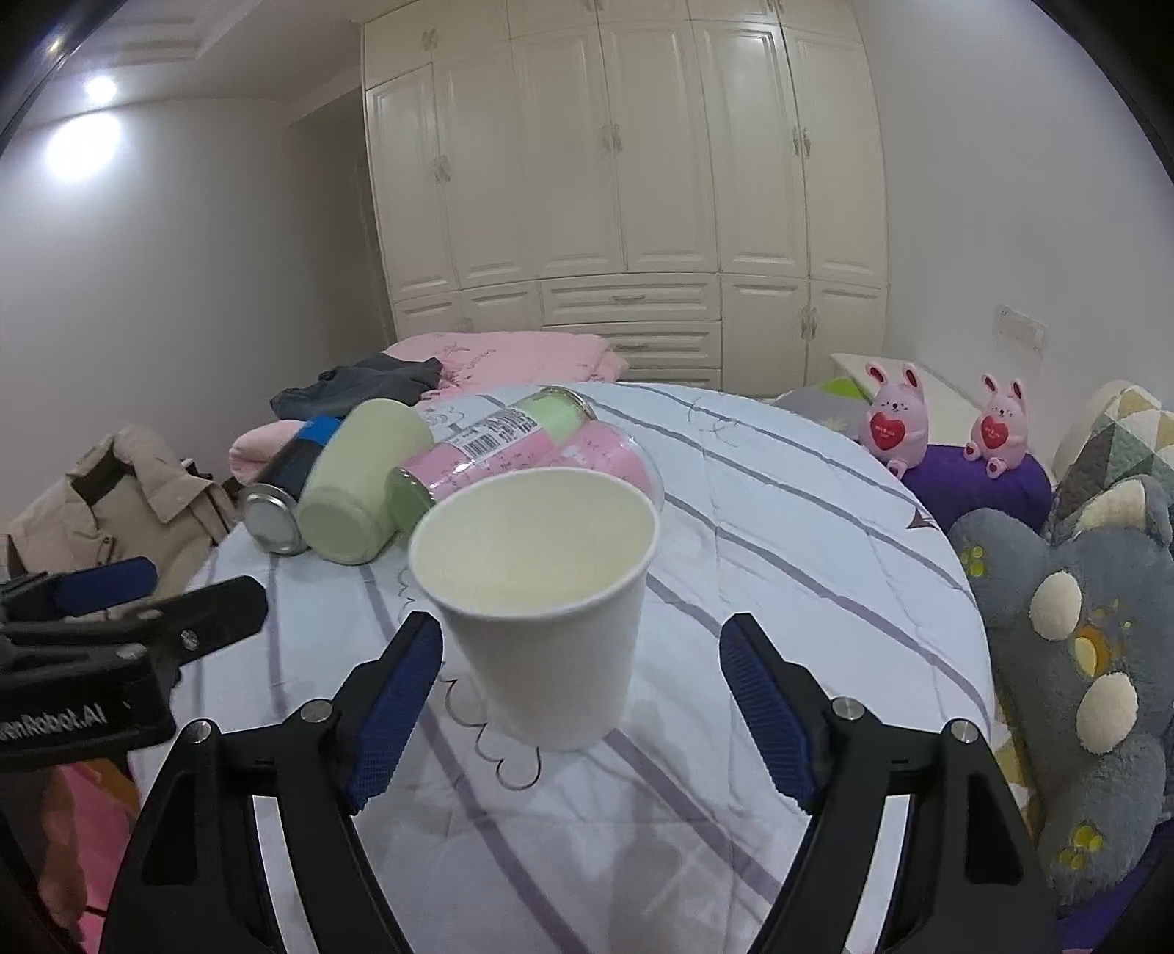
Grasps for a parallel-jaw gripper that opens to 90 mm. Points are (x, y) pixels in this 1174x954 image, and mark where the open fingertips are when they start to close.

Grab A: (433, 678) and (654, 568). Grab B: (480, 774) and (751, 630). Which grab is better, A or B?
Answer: A

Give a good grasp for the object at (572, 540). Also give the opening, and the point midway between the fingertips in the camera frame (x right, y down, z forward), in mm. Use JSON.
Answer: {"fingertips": [[418, 638], [678, 589]], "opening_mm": 90, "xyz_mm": [-10, 37, 146]}

